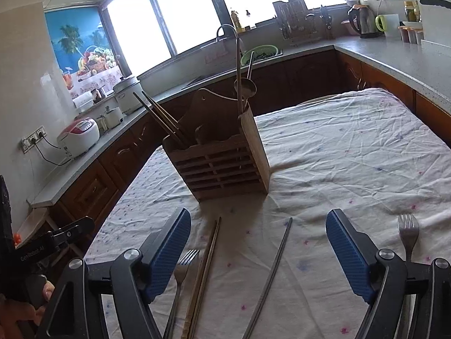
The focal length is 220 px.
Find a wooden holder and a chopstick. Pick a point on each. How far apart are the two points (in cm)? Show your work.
Wooden holder: pixel (231, 166), depth ~ 33.6 cm
Chopstick: pixel (189, 319), depth ~ 19.3 cm
Offset across the image ~ 18.5 cm
Depth offset = 33.6 - 19.3 = 14.3 cm
Straight-line distance = sqrt(offset across the image**2 + depth offset**2) = sqrt(18.5**2 + 14.3**2) = 23.4 cm
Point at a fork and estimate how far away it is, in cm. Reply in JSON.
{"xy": [408, 224], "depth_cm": 20.2}
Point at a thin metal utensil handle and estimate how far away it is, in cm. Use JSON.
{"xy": [284, 240], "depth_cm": 26.6}
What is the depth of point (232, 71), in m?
1.397
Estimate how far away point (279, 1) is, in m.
1.453
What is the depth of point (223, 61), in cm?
184.5
